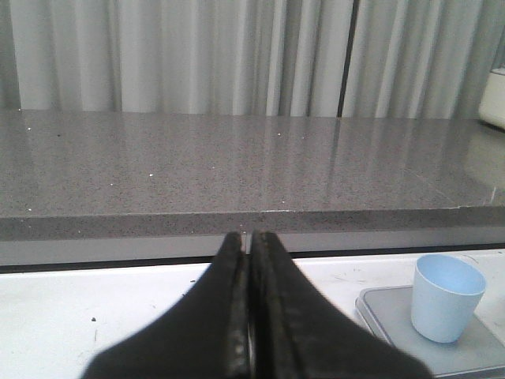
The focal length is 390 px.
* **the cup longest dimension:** 10 centimeters.
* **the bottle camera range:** 119 centimeters.
